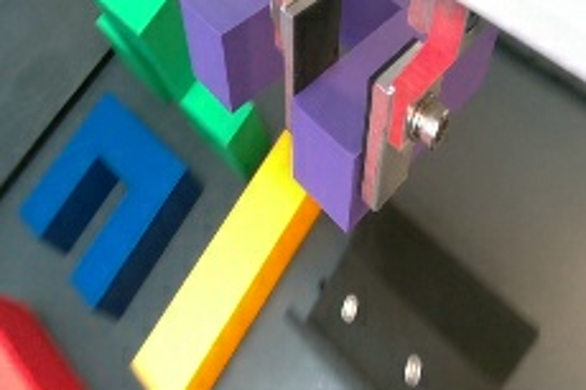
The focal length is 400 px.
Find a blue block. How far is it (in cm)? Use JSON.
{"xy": [105, 197], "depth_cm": 33.6}
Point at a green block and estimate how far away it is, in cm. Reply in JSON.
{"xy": [159, 29], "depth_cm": 25.5}
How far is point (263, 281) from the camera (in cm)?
27.3
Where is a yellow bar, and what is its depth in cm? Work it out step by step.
Location: (235, 289)
Edges: (202, 257), (266, 299)
Apparent span = √((266 - 202)² + (299 - 257)²) = 77 px
Real span ≈ 5.0 cm
Depth = focal length × real span / apparent span = 400 × 5.0 / 77 = 26.0 cm
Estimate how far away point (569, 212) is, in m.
0.277
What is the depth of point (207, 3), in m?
0.178
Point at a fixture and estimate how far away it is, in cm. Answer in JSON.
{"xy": [429, 360], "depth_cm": 25.8}
